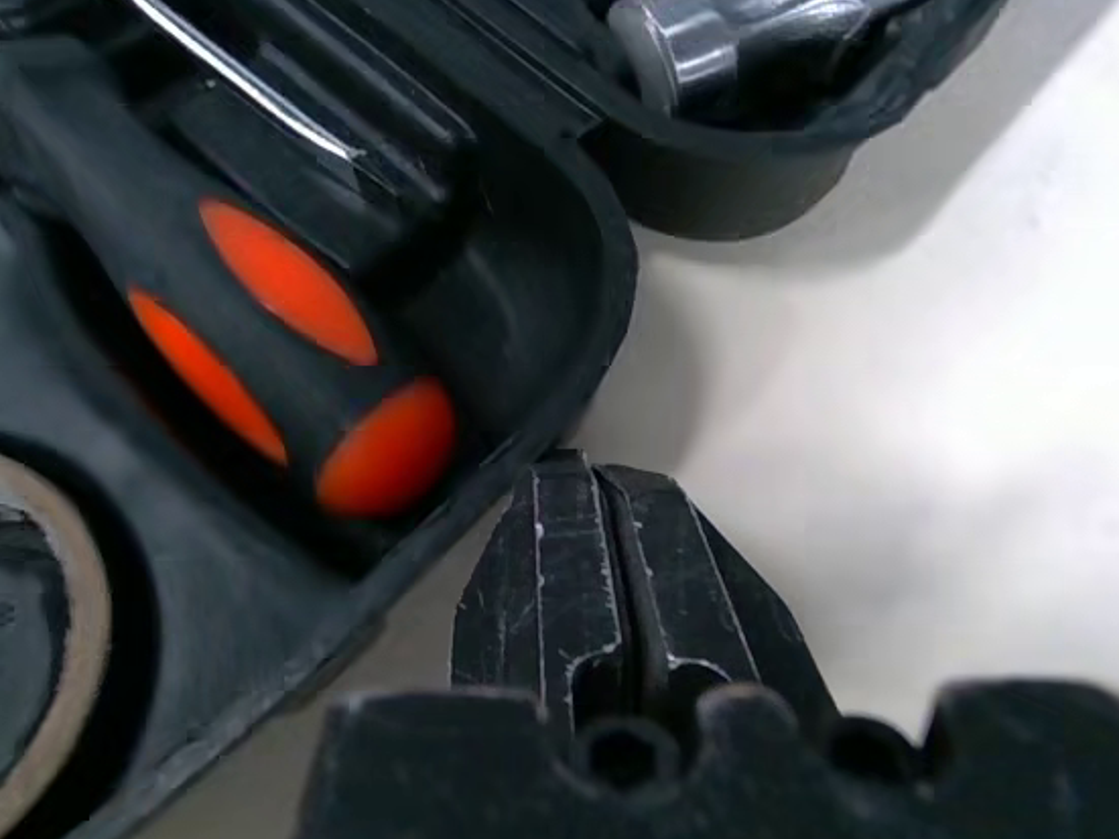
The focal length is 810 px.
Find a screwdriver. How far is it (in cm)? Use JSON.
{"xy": [267, 336], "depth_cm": 10.4}
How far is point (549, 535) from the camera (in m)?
0.085
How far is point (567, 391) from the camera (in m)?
0.095
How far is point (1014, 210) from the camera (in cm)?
13.1
